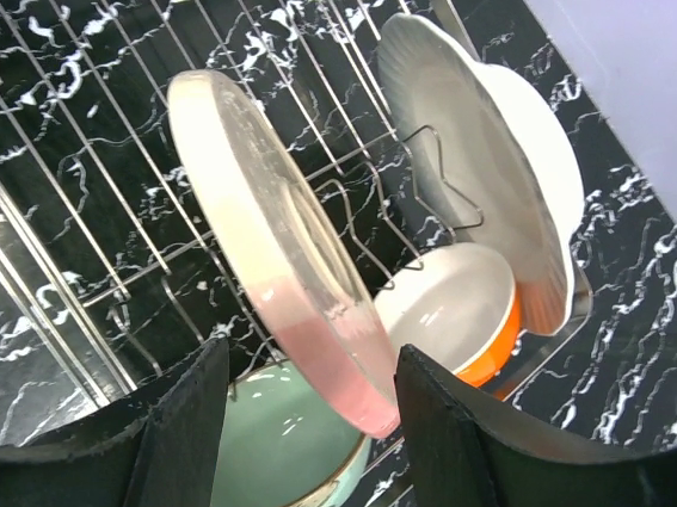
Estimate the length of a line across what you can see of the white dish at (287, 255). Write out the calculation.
Actual size ≈ 16.7 cm
Edges: (182, 72), (388, 433)
Size in pixels = √((388 − 182)² + (433 − 72)²) = 416 px
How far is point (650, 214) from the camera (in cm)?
53.7
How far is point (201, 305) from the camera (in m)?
0.345
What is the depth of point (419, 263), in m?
0.337
